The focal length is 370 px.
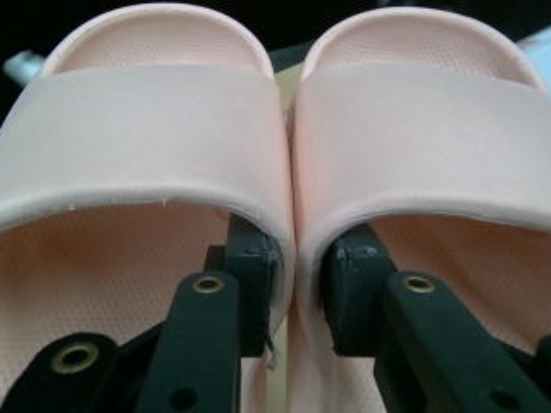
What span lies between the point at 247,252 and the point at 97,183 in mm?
35

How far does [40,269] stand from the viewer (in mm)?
144

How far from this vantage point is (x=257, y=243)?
0.281ft

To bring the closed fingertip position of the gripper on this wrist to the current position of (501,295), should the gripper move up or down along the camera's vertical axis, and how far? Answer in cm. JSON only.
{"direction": "down", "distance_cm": 2.4}

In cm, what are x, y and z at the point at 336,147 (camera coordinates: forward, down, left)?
(10.1, -1.6, -1.6)

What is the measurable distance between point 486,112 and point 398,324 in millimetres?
71

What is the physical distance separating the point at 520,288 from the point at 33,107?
168 mm

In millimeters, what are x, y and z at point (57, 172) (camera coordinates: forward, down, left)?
(78, -7, 47)

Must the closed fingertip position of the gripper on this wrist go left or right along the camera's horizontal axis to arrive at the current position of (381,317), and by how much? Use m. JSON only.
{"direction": "right", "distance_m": 0.018}

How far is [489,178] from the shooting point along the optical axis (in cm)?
8.5

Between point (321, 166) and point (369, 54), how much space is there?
11.2 centimetres

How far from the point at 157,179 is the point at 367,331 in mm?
56

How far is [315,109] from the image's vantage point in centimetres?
12.8

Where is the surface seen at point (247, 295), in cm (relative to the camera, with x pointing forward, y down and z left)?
(8.3, 2.0, 0.6)

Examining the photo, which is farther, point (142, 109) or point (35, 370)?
point (142, 109)

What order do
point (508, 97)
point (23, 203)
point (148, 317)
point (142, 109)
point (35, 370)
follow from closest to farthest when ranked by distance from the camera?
point (35, 370), point (23, 203), point (142, 109), point (508, 97), point (148, 317)

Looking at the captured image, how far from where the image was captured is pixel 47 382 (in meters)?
0.050

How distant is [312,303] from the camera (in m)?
0.099

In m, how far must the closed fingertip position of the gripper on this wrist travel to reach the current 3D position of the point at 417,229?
0.084

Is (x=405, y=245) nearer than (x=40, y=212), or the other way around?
(x=40, y=212)

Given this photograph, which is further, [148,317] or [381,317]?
[148,317]

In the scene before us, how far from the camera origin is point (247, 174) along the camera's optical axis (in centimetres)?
9.1

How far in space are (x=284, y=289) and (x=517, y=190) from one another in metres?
0.058

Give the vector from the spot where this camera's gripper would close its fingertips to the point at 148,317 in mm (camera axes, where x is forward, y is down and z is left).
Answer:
(38, 37, 56)

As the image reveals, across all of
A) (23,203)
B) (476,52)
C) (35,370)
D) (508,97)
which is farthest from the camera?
(476,52)

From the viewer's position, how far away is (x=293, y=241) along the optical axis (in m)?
0.094

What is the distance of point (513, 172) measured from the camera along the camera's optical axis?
87 millimetres
